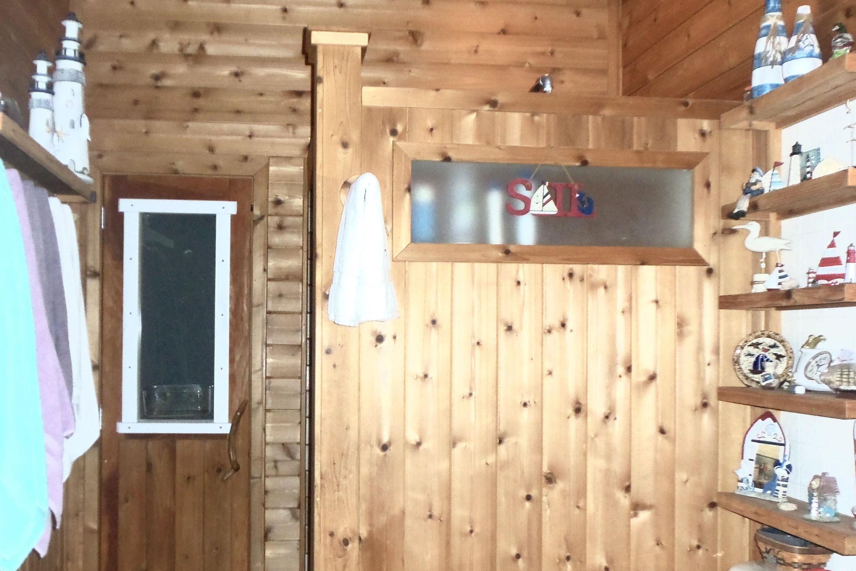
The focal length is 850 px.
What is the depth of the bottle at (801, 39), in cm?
218.8
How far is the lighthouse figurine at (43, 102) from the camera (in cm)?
259.2
